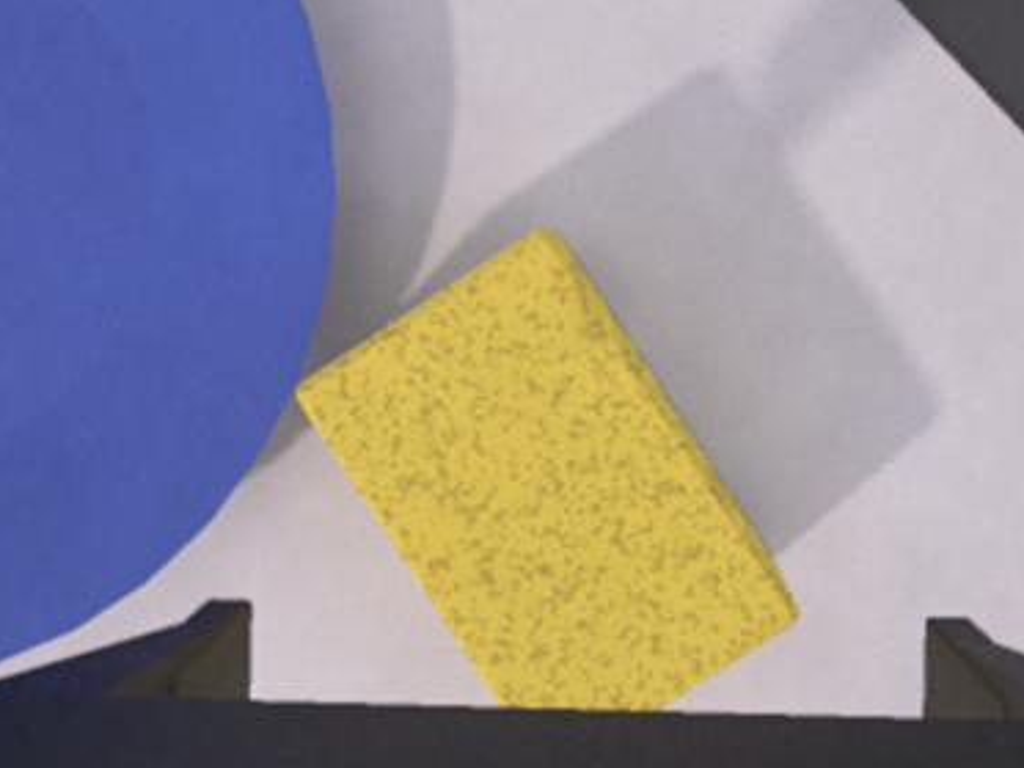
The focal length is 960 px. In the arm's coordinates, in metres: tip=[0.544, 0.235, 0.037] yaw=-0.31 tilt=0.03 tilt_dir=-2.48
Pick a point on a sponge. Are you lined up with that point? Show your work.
Sponge: at (549, 491)
Spot straight below the gripper: (592, 564)
Gap right in the picture ≈ -0.009 m
Gap up in the picture ≈ 0.015 m
Picture right, in the arm's axes = (cos(yaw), sin(yaw)) = (cos(-0.31), sin(-0.31)) = (0.952, -0.305)
Picture up, in the arm's axes = (-sin(yaw), cos(yaw)) = (0.305, 0.952)
Move = gap right · picture right + gap up · picture up = -0.009 · (0.952, -0.305) + 0.015 · (0.305, 0.952) = (-0.004, 0.017) m
Goal = tip + move = (0.544, 0.235) + (-0.004, 0.017) = (0.540, 0.252) m
Length of the move = √((-0.004)² + 0.017²) = 0.017 m
Lined up (within 0.02 m)? 0.017 < 0.02, so yes
